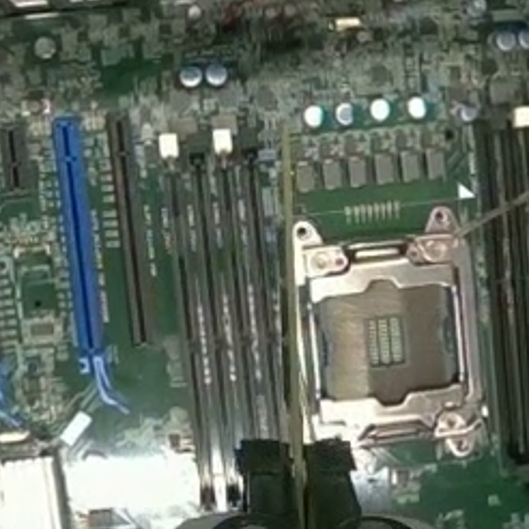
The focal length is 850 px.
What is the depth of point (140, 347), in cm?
33.5
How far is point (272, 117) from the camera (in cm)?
33.6
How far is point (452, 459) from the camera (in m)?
0.346
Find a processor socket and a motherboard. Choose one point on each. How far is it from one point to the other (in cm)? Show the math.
Processor socket: pixel (388, 308), depth ≈ 34.0 cm
Motherboard: pixel (231, 211), depth ≈ 33.5 cm
Difference in the image plane ≈ 7.4 cm
Depth difference = 34.0 - 33.5 = 0.5 cm
Distance = sqrt(difference in the image plane^2 + depth difference^2) = sqrt(7.4^2 + 0.5^2) = 7.4 cm
